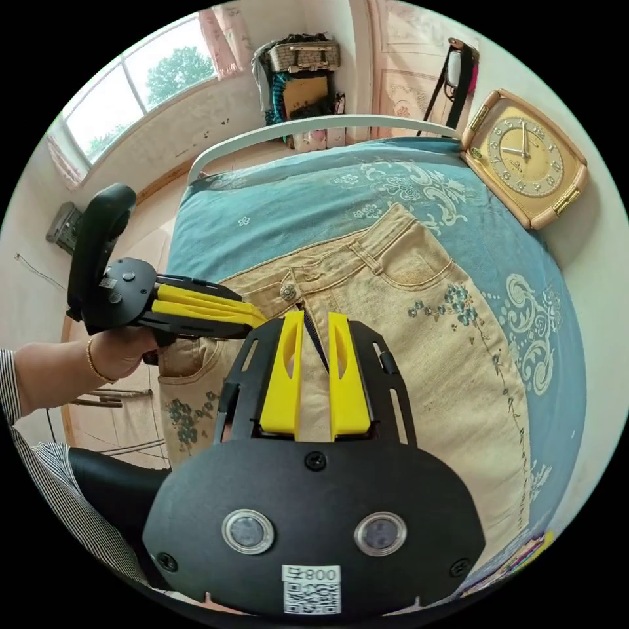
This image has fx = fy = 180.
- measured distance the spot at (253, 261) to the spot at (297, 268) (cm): 7
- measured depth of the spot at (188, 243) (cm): 28
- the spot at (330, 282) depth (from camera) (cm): 23
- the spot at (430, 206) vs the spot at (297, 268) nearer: spot at (297, 268)
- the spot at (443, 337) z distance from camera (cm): 19
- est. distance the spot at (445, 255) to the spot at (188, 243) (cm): 44
